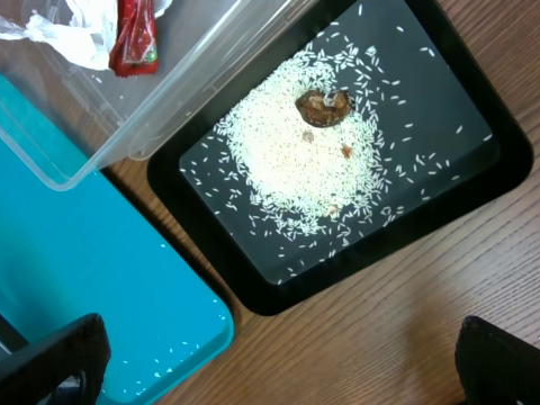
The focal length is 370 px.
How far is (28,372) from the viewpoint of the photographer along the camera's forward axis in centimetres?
6.8

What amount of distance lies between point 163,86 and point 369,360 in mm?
330

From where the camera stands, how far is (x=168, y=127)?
34.4 cm

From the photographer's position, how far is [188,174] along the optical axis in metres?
0.37

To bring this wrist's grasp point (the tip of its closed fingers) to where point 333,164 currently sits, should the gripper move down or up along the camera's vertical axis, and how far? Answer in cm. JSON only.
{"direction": "up", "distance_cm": 6.8}

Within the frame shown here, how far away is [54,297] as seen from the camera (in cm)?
49.1

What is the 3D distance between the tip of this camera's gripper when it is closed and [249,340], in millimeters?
348

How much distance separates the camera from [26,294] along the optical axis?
50.6cm

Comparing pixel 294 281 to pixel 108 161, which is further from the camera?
pixel 294 281

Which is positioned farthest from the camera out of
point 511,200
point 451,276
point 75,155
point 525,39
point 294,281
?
point 75,155

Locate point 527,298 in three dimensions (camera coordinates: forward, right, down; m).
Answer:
(0.310, 0.224, 0.084)

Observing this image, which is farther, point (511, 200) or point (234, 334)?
point (234, 334)

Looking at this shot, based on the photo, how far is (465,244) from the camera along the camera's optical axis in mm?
310

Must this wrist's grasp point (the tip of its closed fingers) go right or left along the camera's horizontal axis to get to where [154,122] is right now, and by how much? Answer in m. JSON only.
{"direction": "left", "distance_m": 0.096}

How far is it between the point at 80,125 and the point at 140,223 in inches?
4.73

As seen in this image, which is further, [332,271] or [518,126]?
[332,271]

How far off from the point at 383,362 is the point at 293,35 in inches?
12.93

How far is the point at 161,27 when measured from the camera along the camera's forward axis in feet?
1.07

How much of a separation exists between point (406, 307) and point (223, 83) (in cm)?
27.0

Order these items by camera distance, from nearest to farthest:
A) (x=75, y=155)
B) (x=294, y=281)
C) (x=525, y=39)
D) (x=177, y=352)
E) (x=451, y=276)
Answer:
(x=525, y=39), (x=451, y=276), (x=294, y=281), (x=75, y=155), (x=177, y=352)

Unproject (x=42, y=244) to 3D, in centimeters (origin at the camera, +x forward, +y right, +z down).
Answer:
(46.5, -28.7, 5.3)

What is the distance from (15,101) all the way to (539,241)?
51.6 centimetres

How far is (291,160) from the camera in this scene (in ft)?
1.08

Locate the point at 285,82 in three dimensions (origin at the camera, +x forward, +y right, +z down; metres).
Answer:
(0.310, 0.013, -0.102)

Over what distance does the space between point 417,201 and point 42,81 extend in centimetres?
39.3

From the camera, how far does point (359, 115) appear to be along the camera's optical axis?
30.0cm

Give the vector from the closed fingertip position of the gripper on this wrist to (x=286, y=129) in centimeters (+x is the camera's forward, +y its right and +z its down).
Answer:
(22.7, 1.2, -9.9)
